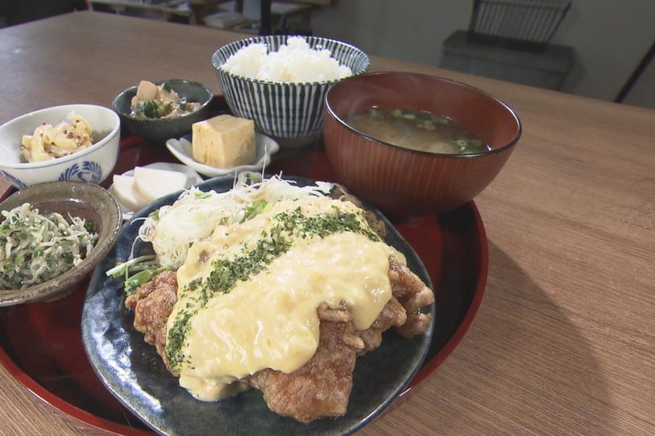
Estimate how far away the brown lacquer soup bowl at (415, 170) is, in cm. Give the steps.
Endpoints: (322, 135), (521, 135)
True span ~ 12.3 cm
Span in the image = 521 - 322 = 199 px
Focal length ~ 440 px
Depth = focal length * true span / span in the image = 440 * 12.3 / 199 = 27.2 cm
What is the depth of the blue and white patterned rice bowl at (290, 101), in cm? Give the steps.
Endpoints: (211, 63), (370, 63)
True span ~ 12.5 cm
Span in the image = 370 - 211 = 159 px
Depth = focal length * true span / span in the image = 440 * 12.5 / 159 = 34.6 cm
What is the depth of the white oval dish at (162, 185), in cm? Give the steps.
Endpoints: (122, 218), (202, 178)
True span ~ 6.8 cm
Span in the image = sqrt((202 - 122)**2 + (218 - 178)**2) = 89 px
Depth = focal length * true span / span in the image = 440 * 6.8 / 89 = 33.6 cm
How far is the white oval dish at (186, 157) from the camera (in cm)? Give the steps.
Endpoints: (169, 151), (279, 147)
True span ~ 8.6 cm
Span in the image = sqrt((279 - 169)**2 + (151 - 147)**2) = 110 px
Depth = focal length * true span / span in the image = 440 * 8.6 / 110 = 34.4 cm
